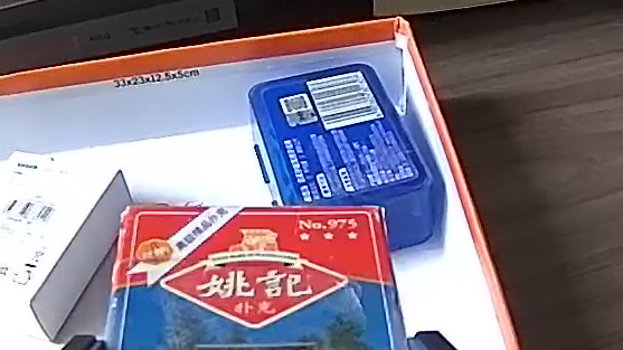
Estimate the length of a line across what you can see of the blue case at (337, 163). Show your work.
Actual size ≈ 6.3 cm
Opposite edges: (265, 179), (420, 146)
Apparent size = √((420 - 265)² + (179 - 146)²) = 158 px
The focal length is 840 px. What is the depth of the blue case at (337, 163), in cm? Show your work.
Depth = focal length · actual size / apparent size = 840 · 6.3 / 158 = 33.5 cm
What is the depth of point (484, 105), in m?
0.396
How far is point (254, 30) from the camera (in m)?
0.473
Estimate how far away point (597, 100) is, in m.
0.387
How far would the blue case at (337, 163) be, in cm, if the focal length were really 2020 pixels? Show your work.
Depth = focal length · actual size / apparent size = 2020 · 6.3 / 158 = 80.5 cm
